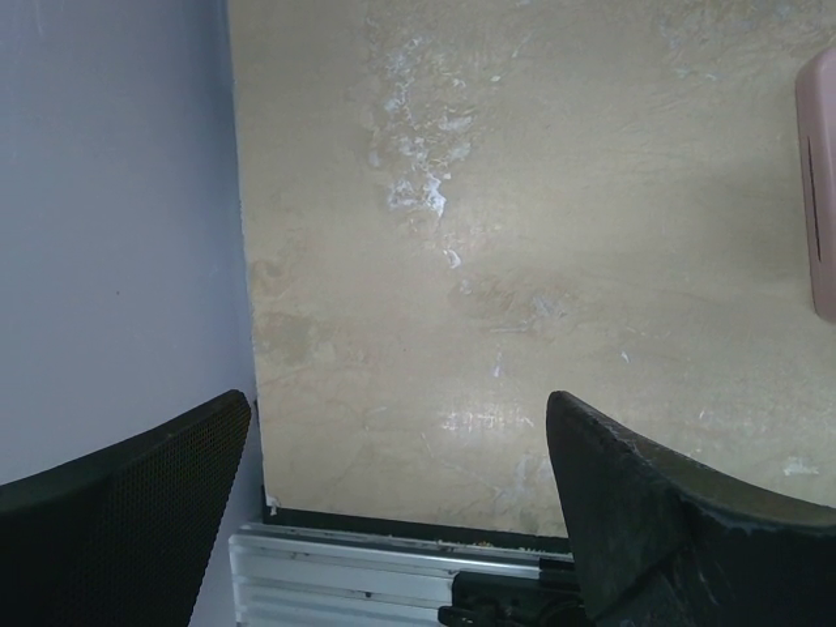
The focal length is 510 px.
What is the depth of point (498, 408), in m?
0.379
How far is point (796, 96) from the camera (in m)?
0.302
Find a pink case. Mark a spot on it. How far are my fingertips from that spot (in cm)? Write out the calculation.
Where the fingertips would meet: pixel (396, 403), depth ~ 14.8 cm
Pink case: pixel (817, 77), depth ~ 28.2 cm
Forward = object depth - fingertip depth = 28.2 - 14.8 = 13.4 cm
Right of the fingertips ~ 22.8 cm
Down from the fingertips ~ -15.9 cm
Straight-line distance = sqrt(forward**2 + right**2 + down**2) = sqrt(13.4**2 + 22.8**2 + (-15.9)**2) = 30.9 cm
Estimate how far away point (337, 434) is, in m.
0.412
